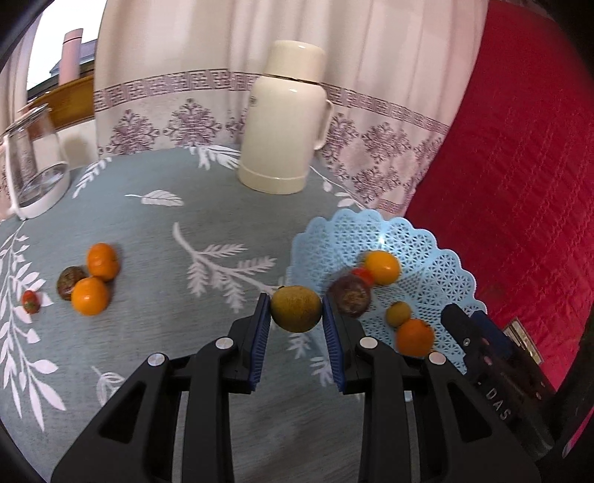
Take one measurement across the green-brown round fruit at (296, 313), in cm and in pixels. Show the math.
Actual span ≈ 2.5 cm
Endpoints: (296, 285), (296, 333)
Apparent span = 333 - 285 = 48 px
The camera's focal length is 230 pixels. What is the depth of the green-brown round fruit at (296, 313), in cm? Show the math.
Distance = focal length * actual span / apparent span = 230 * 2.5 / 48 = 12.0 cm
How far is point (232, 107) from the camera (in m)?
0.463
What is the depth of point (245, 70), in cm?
42.4
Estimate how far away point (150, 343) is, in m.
0.152
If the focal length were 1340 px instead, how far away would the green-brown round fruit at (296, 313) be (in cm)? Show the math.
Distance = focal length * actual span / apparent span = 1340 * 2.5 / 48 = 69.8 cm
